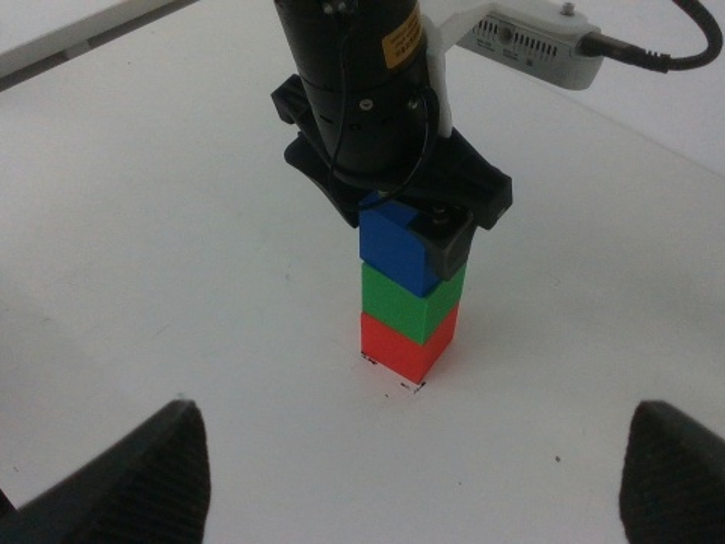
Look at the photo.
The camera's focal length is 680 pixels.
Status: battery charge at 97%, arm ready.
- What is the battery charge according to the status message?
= 97%
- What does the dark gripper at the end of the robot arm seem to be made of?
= It seems to be made of black plastic.
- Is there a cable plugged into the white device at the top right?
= Yes, a black cable is plugged into it.
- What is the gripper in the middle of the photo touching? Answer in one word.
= Block
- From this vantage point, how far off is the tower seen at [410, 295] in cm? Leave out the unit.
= 41.4
